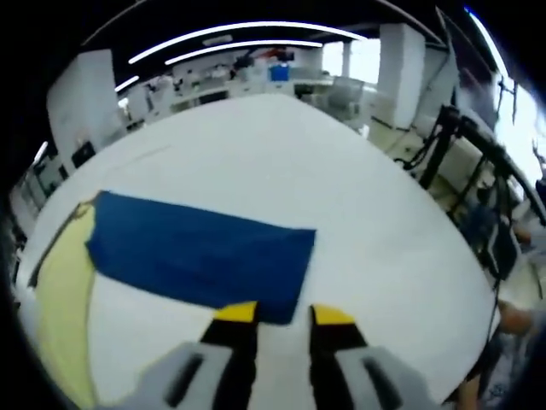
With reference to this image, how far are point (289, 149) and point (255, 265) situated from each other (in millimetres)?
220

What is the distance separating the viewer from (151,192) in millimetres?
234

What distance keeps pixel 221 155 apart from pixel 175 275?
0.230 m

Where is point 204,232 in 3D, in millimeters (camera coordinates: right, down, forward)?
(-77, 11, 171)

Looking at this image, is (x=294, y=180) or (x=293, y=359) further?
(x=294, y=180)

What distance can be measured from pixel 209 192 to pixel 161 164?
19.5 cm

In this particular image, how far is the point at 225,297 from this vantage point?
12.7 centimetres

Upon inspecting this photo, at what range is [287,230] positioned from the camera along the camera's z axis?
170 mm

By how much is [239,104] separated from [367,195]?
0.699m

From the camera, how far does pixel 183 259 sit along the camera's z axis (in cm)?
14.9

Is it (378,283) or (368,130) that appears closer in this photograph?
(378,283)

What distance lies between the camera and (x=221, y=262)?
5.79 inches

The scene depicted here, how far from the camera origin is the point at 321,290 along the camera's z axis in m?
0.130

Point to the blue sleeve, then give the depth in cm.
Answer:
(200, 256), 15.2 cm

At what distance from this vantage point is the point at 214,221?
18.1 cm

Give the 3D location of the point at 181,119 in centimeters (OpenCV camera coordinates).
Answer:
(-43.3, -45.0, 60.1)

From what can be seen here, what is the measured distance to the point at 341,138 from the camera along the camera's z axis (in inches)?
12.66

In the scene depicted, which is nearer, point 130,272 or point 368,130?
point 130,272
